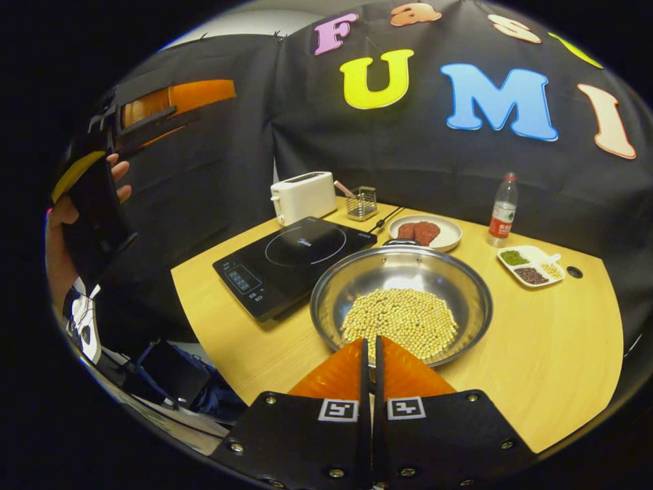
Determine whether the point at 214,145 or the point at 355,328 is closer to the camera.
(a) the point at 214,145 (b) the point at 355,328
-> b
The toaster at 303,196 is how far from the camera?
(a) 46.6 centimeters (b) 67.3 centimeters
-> b
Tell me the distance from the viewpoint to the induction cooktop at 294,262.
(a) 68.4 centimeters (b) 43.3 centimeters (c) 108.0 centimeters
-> b
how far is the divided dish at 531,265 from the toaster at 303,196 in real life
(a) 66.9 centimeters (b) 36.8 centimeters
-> a
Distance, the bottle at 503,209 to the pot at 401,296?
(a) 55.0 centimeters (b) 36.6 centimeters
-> b
